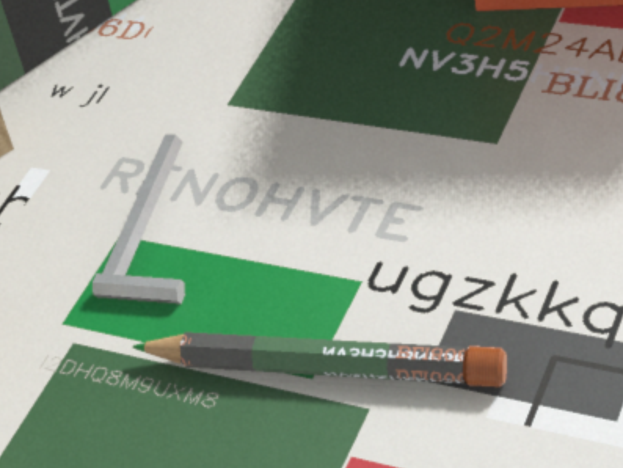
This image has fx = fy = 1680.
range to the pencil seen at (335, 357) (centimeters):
39.5
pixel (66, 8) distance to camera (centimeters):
50.8
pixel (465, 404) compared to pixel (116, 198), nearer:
pixel (465, 404)
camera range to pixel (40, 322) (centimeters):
42.9
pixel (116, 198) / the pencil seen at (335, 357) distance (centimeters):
9.6
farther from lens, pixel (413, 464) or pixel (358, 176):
pixel (358, 176)
